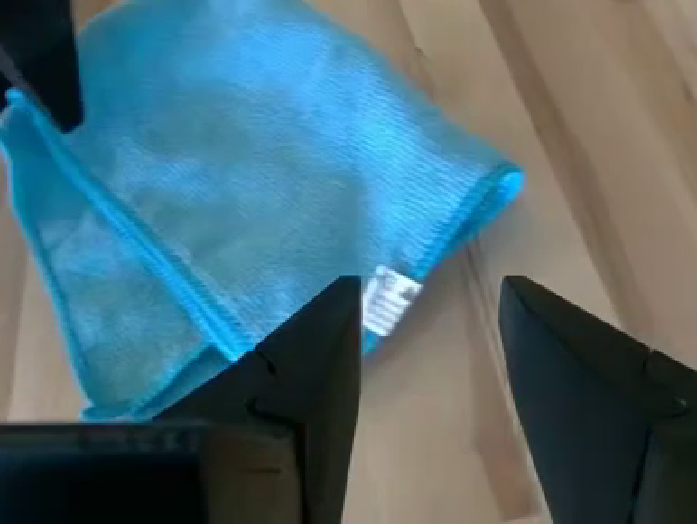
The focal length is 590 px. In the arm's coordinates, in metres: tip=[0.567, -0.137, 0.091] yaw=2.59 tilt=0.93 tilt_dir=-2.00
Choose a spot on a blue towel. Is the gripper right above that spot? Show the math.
Blue towel: at (199, 253)
Spot straight below the gripper: (467, 417)
Gap right in the image ≈ -0.095 m
Gap up in the image ≈ 0.059 m
Image right, in the arm's axes = (cos(yaw), sin(yaw)) = (cos(2.59), sin(2.59)) = (-0.852, 0.524)
Image up, in the arm's axes = (-sin(yaw), cos(yaw)) = (-0.524, -0.852)
Move = gap right · image right + gap up · image up = -0.095 · (-0.852, 0.524) + 0.059 · (-0.524, -0.852) = (0.050, -0.100) m
Target = tip + move = (0.567, -0.137) + (0.050, -0.100) = (0.617, -0.237) m
Distance to move = √(0.050² + (-0.100)²) = 0.112 m
Lined up (within 0.02 m)? 0.112 ≥ 0.02, so no
